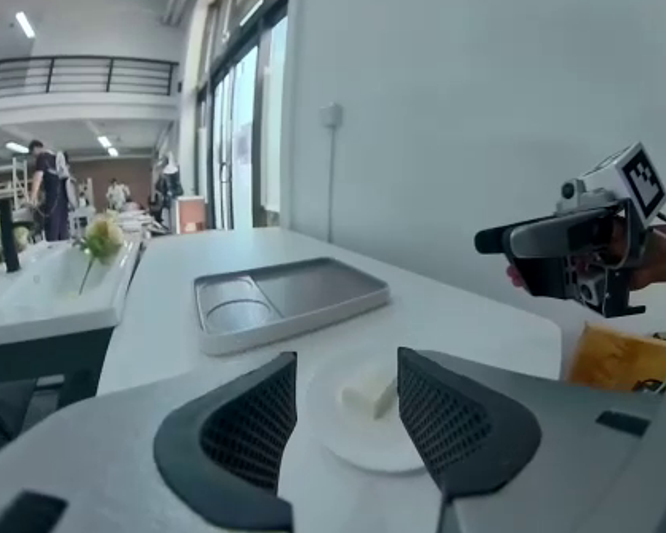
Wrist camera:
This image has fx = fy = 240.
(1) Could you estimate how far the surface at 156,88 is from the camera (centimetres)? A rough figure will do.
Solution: Relative to the camera, the surface at 156,88 sits at a depth of 320 cm.
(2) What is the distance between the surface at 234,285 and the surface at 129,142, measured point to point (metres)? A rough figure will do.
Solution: A straight line from the surface at 234,285 to the surface at 129,142 would be 5.49 m long.
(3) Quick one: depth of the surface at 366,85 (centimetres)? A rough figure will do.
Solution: The distance between the lens and the surface at 366,85 is 69 cm.
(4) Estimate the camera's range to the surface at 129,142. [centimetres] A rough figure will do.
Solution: Looking through the camera, the surface at 129,142 is about 354 cm away.
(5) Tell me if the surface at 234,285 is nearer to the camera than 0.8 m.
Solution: Yes.
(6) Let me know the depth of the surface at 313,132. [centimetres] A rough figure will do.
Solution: The z-distance from the camera to the surface at 313,132 is 95 cm.
